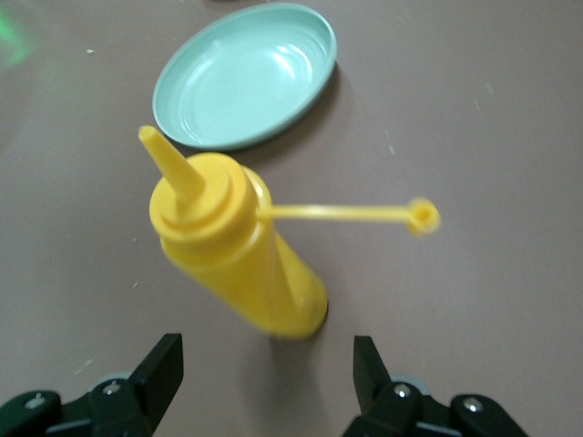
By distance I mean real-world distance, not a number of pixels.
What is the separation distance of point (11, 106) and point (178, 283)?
455 millimetres

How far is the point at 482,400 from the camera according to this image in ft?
0.345

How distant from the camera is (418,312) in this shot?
221mm

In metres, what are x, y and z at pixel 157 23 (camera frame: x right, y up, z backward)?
(-0.198, 0.286, -0.506)

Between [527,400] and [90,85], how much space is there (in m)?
0.572

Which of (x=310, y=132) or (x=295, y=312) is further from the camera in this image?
(x=310, y=132)

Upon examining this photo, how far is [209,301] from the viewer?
26.9cm

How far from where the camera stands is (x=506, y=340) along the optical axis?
20.0 centimetres

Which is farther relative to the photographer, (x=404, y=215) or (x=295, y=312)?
(x=404, y=215)

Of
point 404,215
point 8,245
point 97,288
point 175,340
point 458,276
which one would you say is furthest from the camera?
point 8,245

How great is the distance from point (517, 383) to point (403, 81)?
0.819ft

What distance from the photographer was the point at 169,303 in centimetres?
27.9

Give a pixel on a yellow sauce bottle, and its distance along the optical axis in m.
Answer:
[237,256], 0.128 m

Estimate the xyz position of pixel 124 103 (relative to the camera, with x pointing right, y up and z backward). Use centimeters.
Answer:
(-21.0, 14.5, -43.4)

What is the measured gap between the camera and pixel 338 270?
250 millimetres

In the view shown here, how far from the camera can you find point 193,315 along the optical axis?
0.878 feet

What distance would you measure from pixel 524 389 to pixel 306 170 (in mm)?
208

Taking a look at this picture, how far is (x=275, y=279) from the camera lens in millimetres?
160
